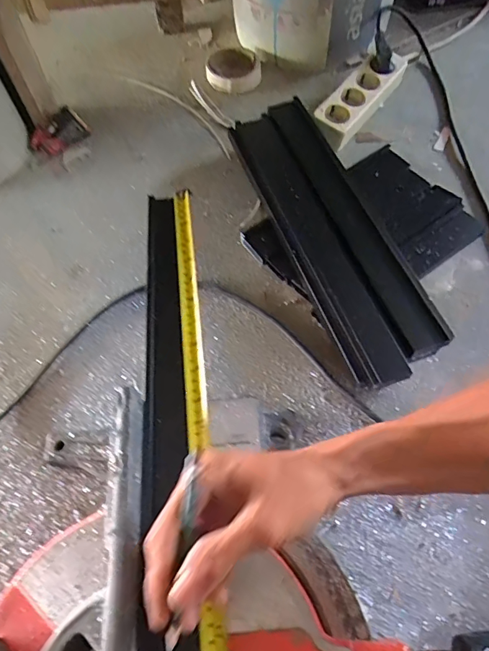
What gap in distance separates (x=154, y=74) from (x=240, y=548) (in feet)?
2.568

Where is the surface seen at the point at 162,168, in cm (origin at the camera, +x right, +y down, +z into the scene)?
(-11.9, -22.7, 66.9)

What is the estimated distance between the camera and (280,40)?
2.430ft

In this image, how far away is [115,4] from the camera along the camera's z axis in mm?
775

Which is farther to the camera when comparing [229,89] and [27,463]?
[229,89]

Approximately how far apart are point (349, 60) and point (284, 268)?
1.445 ft

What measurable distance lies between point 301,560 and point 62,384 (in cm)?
31.7

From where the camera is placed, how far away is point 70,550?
1.227 feet

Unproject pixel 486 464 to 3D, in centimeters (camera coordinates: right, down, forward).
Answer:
(16.1, 9.2, 30.9)

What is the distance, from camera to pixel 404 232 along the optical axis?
57.6 cm

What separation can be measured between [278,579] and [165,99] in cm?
71.0

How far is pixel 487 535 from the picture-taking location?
42.8cm

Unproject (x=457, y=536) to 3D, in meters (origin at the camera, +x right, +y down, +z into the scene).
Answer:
(0.197, 0.196, 0.430)

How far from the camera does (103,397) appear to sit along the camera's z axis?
51.3 cm

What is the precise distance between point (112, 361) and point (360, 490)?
32.7cm

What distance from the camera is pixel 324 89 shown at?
0.770m

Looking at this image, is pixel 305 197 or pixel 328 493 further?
pixel 305 197

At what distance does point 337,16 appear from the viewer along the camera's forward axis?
0.705 metres

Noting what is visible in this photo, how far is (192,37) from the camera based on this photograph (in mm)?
835

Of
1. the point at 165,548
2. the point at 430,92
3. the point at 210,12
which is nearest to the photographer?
the point at 165,548

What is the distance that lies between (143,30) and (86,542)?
82.4cm

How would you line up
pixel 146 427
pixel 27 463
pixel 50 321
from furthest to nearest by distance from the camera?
pixel 50 321, pixel 27 463, pixel 146 427

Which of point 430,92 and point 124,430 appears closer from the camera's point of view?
point 124,430
